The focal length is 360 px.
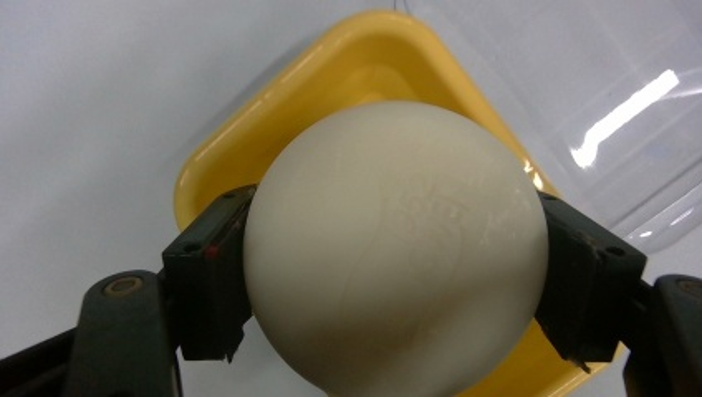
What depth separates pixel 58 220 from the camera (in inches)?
5.74

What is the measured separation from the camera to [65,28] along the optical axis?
0.134 m

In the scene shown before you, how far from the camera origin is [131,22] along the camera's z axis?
13.3 centimetres

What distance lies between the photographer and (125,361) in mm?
50

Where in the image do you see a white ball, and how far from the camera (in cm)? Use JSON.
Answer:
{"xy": [396, 247], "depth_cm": 6.9}

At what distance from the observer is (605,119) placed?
133 millimetres

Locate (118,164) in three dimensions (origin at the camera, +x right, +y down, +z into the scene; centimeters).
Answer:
(-9.2, -1.4, 14.1)

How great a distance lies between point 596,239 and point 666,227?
0.332 ft

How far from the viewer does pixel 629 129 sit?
0.438 ft

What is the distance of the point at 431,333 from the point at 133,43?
0.144 m

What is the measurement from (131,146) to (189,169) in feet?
0.156

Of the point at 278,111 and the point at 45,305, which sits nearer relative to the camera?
the point at 278,111

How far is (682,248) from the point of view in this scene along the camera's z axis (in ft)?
0.461

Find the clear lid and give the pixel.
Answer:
(596, 100)

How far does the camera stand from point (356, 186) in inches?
2.80

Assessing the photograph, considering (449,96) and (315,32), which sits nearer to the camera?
(449,96)

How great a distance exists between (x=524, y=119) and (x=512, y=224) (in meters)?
0.078

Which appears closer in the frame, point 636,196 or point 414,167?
point 414,167

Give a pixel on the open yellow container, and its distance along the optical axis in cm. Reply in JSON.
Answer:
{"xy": [247, 141], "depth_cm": 11.3}

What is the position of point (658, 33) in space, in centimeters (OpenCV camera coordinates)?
(11.0, -5.9, 12.8)
